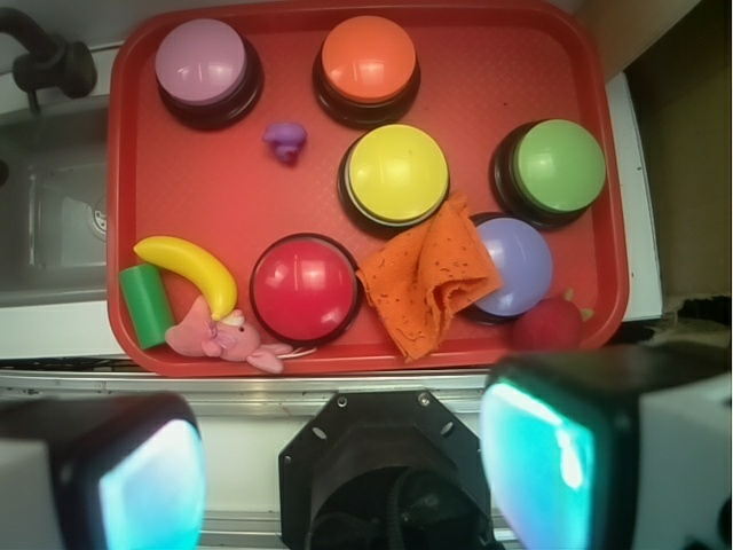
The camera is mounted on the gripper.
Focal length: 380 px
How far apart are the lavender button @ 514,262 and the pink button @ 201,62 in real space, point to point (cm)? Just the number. 27.5
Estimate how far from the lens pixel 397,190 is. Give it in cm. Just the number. 26.9
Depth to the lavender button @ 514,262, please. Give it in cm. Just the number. 26.8
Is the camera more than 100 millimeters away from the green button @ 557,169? Yes
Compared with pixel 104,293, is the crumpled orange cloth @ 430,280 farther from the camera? No
